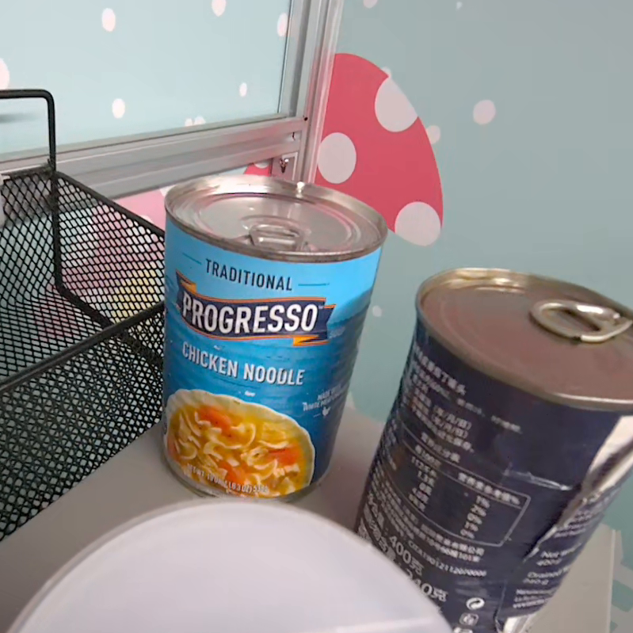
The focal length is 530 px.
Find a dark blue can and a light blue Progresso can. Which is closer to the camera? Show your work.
Dark blue can: at (515, 448), depth ≈ 14.4 cm
Light blue Progresso can: at (269, 349), depth ≈ 18.9 cm
Depths: 14.4 < 18.9
Closer to the camera: dark blue can
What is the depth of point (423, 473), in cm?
16.5
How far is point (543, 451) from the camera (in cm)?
14.0
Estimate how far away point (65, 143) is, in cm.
37.1
